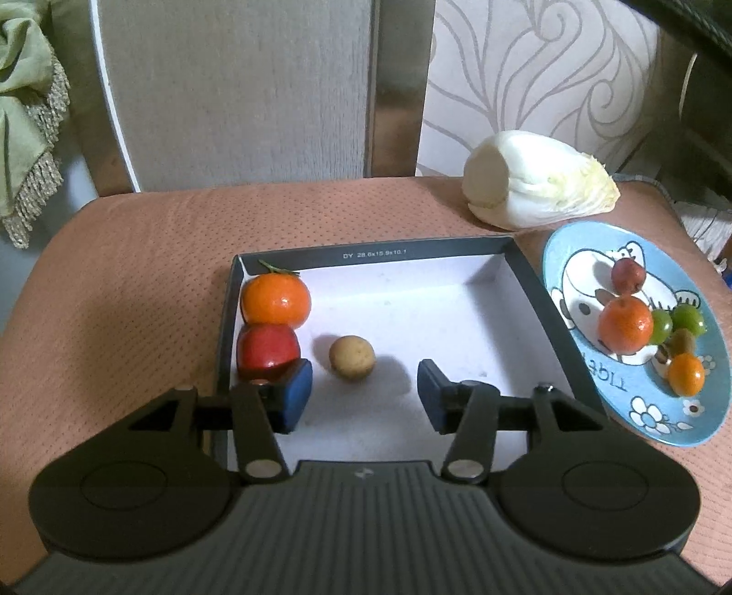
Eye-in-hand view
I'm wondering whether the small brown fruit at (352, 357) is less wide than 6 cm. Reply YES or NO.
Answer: YES
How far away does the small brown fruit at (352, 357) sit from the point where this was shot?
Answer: Approximately 16.2 cm.
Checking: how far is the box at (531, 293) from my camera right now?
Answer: About 18.4 cm from the camera.
